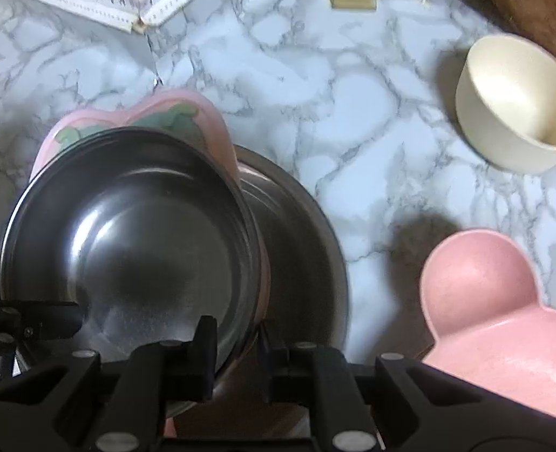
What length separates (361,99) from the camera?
0.314 meters

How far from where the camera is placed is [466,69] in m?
0.259

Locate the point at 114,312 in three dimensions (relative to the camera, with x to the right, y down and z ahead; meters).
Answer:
(-0.076, 0.041, 0.174)

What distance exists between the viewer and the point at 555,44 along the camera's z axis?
12.07 inches

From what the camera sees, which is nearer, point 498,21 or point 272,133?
point 272,133

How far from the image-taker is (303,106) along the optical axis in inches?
12.29

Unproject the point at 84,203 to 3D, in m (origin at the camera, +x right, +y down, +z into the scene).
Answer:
(-0.089, -0.011, 0.170)

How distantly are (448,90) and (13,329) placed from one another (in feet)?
1.162

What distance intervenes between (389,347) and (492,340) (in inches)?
2.63

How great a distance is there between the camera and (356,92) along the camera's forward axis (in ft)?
1.040

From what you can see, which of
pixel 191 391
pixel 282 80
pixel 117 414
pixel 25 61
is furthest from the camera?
pixel 25 61

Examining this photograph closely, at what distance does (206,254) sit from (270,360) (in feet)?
0.257

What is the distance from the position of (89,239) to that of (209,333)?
9.5 cm

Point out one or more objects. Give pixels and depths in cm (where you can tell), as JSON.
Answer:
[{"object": "cream bowl", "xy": [521, 108], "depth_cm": 30.6}, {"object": "pink bear-shaped dish", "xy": [531, 341], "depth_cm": 19.7}, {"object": "larger steel bowl", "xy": [299, 254]}]

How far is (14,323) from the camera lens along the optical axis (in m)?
0.129

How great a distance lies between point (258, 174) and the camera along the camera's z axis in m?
0.216

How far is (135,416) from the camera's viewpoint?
6.1cm

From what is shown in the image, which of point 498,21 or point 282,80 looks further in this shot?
point 498,21
